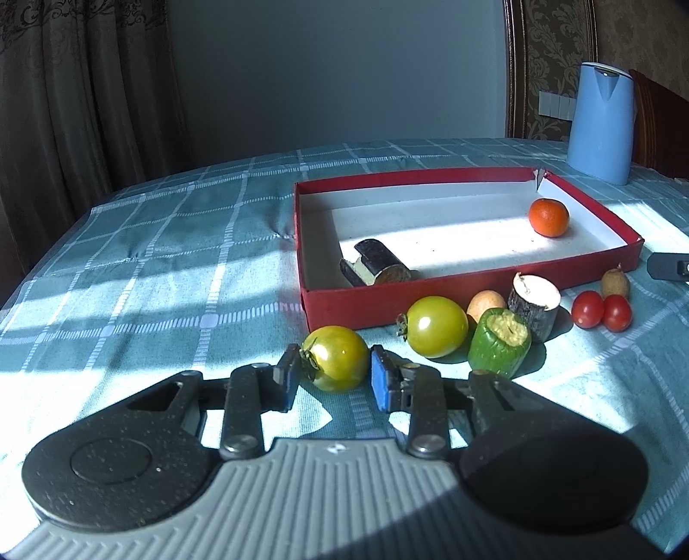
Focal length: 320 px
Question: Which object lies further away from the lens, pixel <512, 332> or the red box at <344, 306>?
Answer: red box at <344, 306>

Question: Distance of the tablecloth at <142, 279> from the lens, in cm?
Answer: 25.7

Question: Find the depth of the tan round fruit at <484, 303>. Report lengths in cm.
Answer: 17.4

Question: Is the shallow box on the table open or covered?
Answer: Open

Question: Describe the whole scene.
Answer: A gripper reaches over a sunlit table covered with a checked blue-green cloth, with a yellowish-green tomato between its jaws. Beyond it is a shallow red-edged box holding an orange fruit and a dark chunk, with more fruit and vegetable pieces in front. A jug stands at the back right, and a curtain hangs on the left.

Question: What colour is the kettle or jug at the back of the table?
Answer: Light blue

